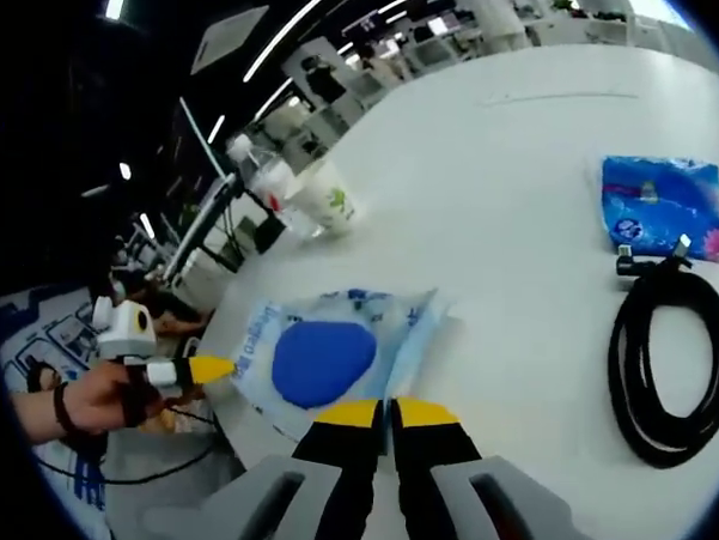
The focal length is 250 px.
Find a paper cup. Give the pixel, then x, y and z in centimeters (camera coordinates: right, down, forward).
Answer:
[331,200], at (-3.1, -7.6, 27.1)

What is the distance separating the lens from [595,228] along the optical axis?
116 mm

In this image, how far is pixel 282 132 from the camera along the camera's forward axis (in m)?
3.944

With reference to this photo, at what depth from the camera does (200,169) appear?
1.620 ft

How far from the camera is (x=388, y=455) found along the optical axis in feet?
0.394

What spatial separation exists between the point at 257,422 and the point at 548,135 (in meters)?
0.432

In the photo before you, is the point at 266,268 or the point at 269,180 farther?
the point at 266,268

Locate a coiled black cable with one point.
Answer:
(672, 362)

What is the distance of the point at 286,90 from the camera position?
3650 mm

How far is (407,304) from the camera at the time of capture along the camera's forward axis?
0.553ft

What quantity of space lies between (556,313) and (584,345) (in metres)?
0.027

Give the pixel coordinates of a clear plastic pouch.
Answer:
[331, 352]

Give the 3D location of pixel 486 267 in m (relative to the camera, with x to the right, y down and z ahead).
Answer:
(0.088, -0.002, 0.161)

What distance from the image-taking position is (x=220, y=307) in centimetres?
47.8

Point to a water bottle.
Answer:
[267,183]

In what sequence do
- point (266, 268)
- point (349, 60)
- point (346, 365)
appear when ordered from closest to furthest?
point (346, 365), point (266, 268), point (349, 60)

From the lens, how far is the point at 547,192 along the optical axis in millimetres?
158

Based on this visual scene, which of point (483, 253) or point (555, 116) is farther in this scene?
point (555, 116)

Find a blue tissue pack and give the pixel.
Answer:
[660,206]

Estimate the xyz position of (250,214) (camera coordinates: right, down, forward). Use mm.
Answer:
(-851, -428, 1811)

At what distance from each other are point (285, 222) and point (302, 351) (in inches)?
7.95

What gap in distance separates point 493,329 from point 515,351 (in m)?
0.020
